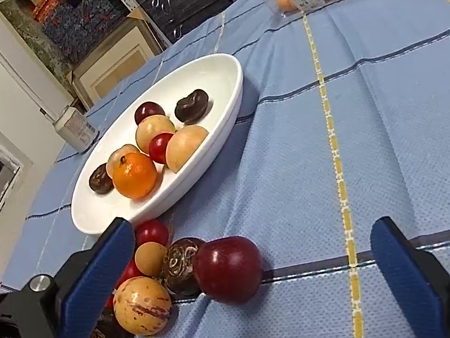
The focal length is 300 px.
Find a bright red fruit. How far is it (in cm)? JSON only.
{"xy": [157, 148], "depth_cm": 27.8}
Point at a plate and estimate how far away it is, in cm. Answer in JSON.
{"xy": [214, 73], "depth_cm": 35.9}
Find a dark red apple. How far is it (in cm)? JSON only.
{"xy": [227, 265], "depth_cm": 14.8}
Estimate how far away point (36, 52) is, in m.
1.39
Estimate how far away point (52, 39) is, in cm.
147.5
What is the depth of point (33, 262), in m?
0.36
